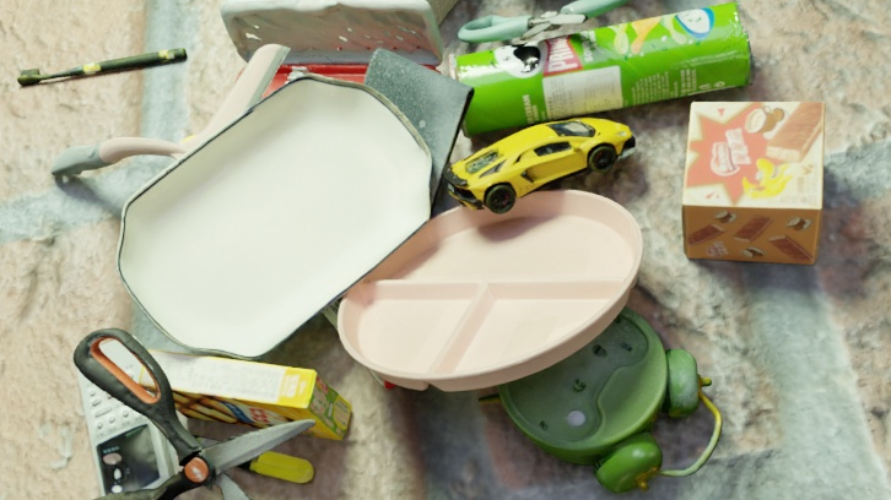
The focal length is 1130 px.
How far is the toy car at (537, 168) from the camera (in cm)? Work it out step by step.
Edge pixels: (453, 198), (625, 124)
Real size across the line of sight ≈ 14.8 cm
Size in the image = √((625 - 453)² + (198 - 124)²) = 187 px
Depth = focal length × real size / size in the image = 1130 × 14.8 / 187 = 89.4 cm
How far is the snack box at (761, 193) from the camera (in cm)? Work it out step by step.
Edge pixels: (754, 101), (755, 262)
Real size across the line of sight ≈ 11.8 cm
Size in the image = √((755 - 754)² + (262 - 101)²) = 161 px
Depth = focal length × real size / size in the image = 1130 × 11.8 / 161 = 82.8 cm
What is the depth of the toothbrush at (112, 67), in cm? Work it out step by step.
Edge pixels: (16, 80), (187, 55)
Real size across the line of sight ≈ 17.3 cm
Size in the image = √((187 - 16)² + (80 - 55)²) = 173 px
Depth = focal length × real size / size in the image = 1130 × 17.3 / 173 = 113.0 cm
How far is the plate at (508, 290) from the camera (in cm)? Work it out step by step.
Edge pixels: (337, 324), (640, 265)
Real size across the line of sight ≈ 22.6 cm
Size in the image = √((640 - 337)² + (324 - 265)²) = 309 px
Depth = focal length × real size / size in the image = 1130 × 22.6 / 309 = 82.6 cm
